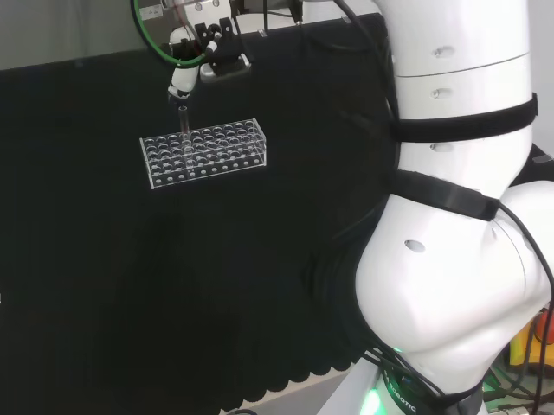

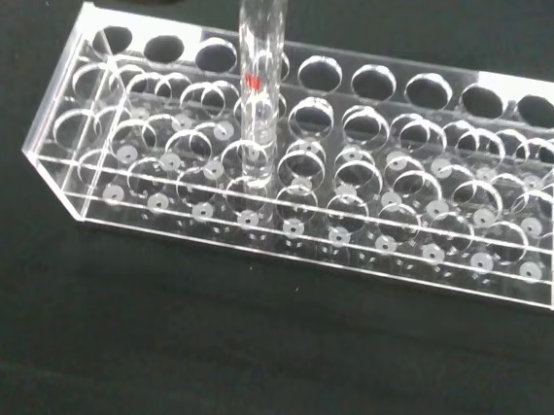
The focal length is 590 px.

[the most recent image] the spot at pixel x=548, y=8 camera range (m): 0.378
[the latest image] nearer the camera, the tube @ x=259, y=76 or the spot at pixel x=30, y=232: tube @ x=259, y=76
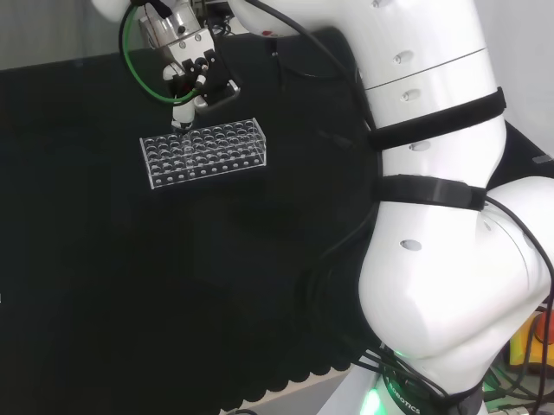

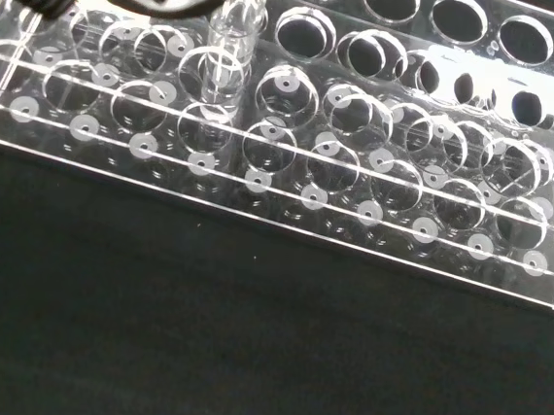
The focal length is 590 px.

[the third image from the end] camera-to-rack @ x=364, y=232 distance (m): 0.307
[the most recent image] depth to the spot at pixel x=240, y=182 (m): 0.243
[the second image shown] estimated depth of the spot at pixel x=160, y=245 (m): 0.306
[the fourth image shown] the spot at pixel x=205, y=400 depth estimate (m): 0.217
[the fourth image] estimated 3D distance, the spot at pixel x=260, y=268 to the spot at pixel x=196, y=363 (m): 0.044
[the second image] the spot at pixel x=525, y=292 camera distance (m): 0.301
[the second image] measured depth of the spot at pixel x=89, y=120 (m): 0.279
